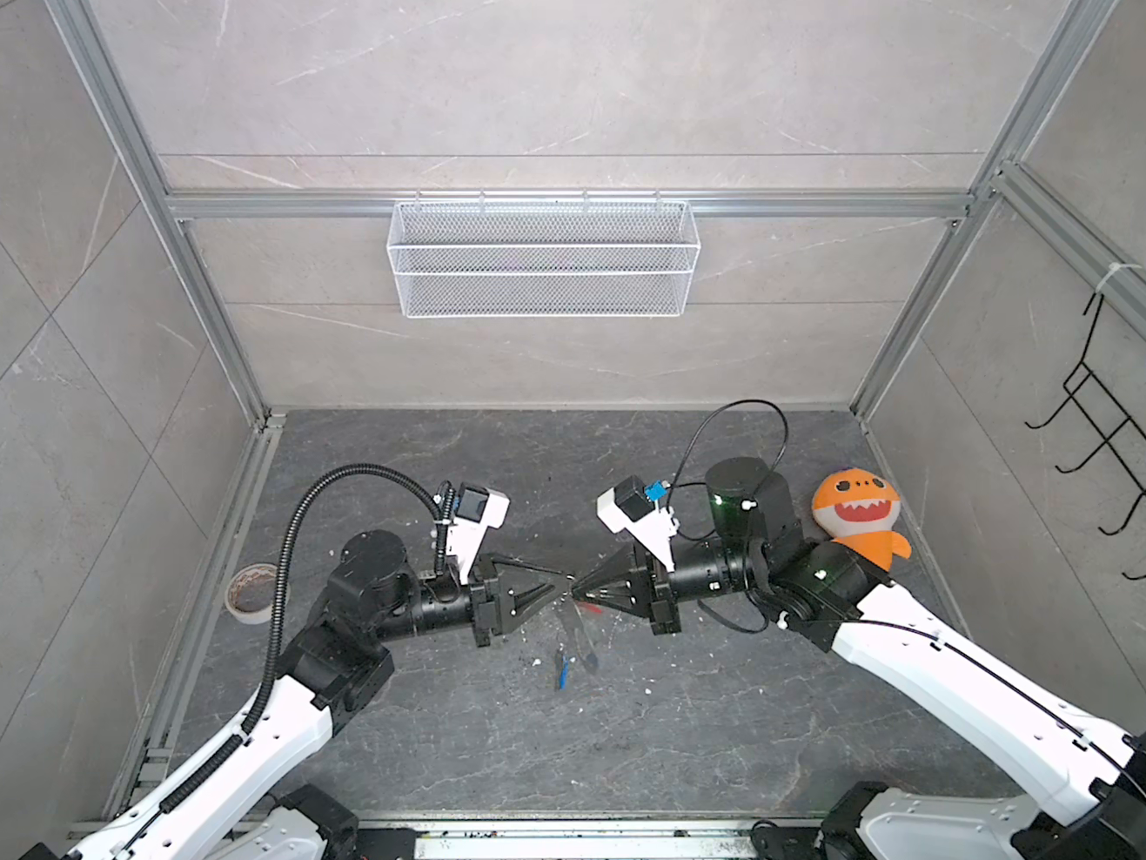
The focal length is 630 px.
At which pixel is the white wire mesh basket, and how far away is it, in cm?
(643, 265), 90.1 cm
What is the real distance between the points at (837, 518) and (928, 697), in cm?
55.8
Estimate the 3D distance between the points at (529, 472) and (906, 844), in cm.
73.6
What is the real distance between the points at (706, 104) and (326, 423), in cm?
82.9
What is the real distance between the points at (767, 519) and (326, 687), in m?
0.400
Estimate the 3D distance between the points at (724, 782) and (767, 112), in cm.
88.3
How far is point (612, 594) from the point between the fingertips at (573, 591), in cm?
3.9
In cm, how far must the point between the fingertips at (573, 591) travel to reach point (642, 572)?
8.3
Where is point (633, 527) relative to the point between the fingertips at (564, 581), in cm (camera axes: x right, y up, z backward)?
6.1, 6.1, 5.8
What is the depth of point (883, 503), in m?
0.981
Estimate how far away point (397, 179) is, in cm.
91.4
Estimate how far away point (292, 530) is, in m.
0.536
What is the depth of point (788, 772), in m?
0.820
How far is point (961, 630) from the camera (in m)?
1.000
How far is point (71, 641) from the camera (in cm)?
75.6
